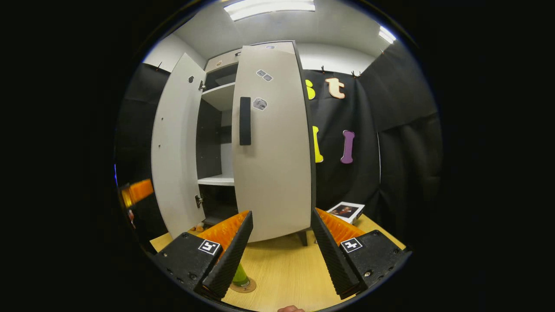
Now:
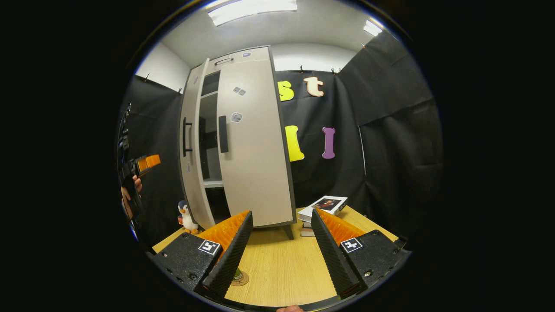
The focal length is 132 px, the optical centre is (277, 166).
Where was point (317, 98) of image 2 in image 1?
[338, 100]
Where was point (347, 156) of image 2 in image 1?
[364, 162]
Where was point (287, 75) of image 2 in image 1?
[308, 74]
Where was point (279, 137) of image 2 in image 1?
[305, 132]
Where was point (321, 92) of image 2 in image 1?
[343, 95]
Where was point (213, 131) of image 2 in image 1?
[229, 126]
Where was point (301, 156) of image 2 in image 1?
[321, 158]
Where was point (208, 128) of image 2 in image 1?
[224, 122]
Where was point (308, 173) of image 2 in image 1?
[325, 177]
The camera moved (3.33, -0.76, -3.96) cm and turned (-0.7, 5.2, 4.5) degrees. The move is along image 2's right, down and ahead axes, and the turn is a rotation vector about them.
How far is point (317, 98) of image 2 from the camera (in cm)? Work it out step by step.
Match in image 1: (338, 100)
Lens distortion: too large to triangulate
Estimated depth ≈ 87.0 cm
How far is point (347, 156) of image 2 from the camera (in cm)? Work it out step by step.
Match in image 1: (364, 162)
Lens distortion: too large to triangulate
Estimated depth ≈ 92.8 cm
